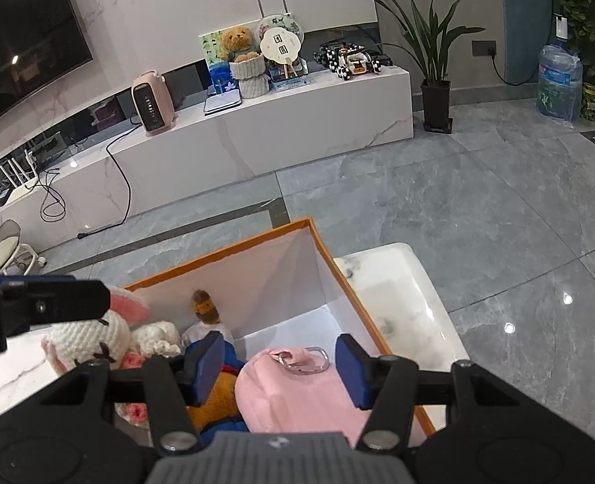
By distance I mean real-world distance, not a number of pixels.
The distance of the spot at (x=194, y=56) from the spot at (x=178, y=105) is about 249 mm.
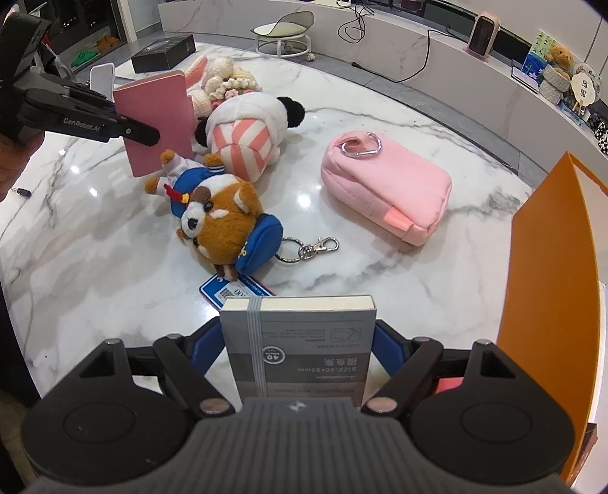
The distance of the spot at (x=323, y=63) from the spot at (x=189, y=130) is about 1353 mm.
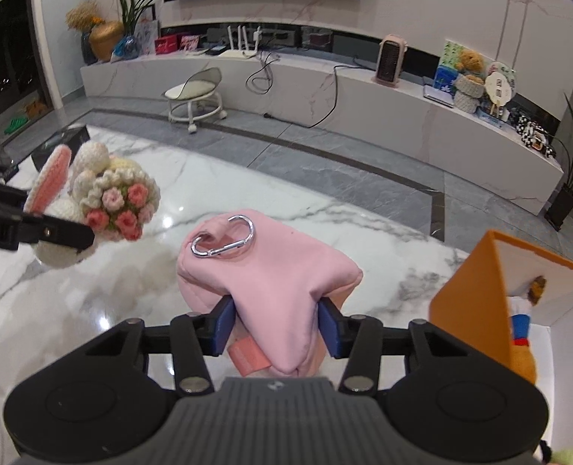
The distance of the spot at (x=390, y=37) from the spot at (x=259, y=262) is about 1244 mm.
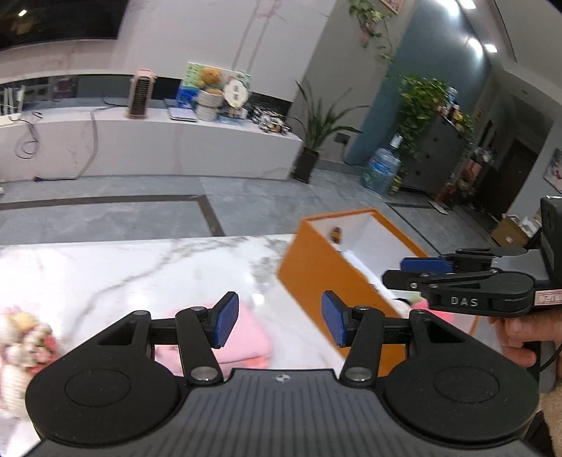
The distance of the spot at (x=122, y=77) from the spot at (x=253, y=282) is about 1433 mm.
